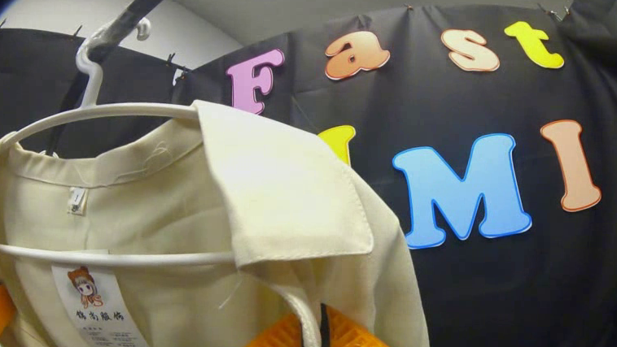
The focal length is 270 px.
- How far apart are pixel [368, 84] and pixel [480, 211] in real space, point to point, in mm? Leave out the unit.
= 523
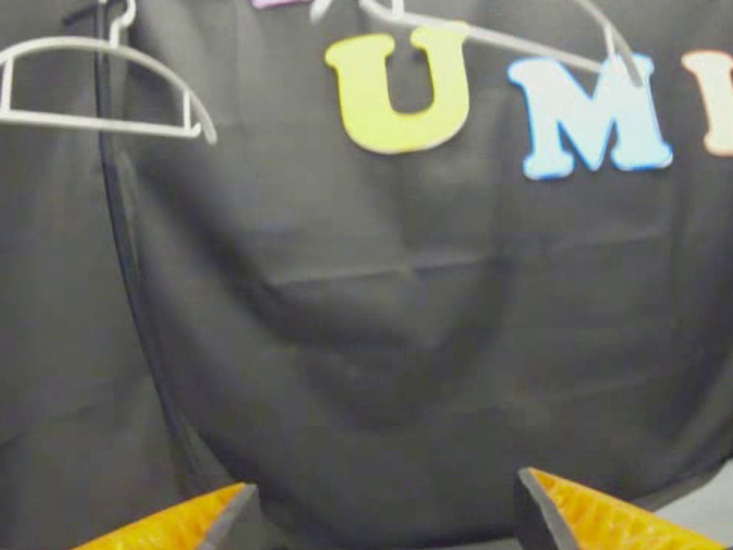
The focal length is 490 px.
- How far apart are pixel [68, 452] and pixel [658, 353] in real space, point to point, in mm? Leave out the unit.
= 1372
